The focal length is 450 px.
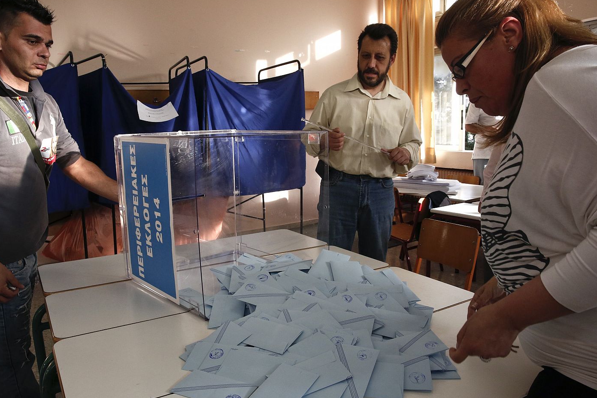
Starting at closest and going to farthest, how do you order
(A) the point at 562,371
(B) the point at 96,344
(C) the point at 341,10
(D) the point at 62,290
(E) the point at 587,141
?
(E) the point at 587,141 → (A) the point at 562,371 → (B) the point at 96,344 → (D) the point at 62,290 → (C) the point at 341,10

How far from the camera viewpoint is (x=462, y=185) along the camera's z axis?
13.8 feet

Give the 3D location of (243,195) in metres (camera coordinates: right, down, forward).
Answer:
(-0.20, -0.01, 1.59)

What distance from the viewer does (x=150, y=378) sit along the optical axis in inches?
36.7

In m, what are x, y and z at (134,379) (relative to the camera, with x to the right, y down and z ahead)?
(-0.35, 0.38, 0.93)

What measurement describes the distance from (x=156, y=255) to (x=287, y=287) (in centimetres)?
43

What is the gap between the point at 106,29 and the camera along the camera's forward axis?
4.11 m

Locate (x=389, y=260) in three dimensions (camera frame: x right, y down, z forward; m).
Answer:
(0.85, 0.58, 4.22)

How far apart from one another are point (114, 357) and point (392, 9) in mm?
5827

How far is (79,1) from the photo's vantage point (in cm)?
396

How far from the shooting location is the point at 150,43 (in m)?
4.37

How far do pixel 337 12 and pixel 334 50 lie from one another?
468 millimetres

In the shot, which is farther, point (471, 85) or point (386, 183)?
point (386, 183)

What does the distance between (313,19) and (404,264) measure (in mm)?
3218

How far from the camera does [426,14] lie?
5.48m

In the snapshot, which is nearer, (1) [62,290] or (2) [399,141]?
(1) [62,290]

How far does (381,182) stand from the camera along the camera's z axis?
94.1 inches

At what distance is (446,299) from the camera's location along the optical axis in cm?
135

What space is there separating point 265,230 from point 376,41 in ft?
4.01

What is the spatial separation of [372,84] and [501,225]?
5.96 feet

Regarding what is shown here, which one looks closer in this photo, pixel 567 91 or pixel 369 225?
pixel 567 91

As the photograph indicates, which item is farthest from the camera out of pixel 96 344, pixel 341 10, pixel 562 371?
pixel 341 10

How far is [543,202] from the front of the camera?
2.32ft
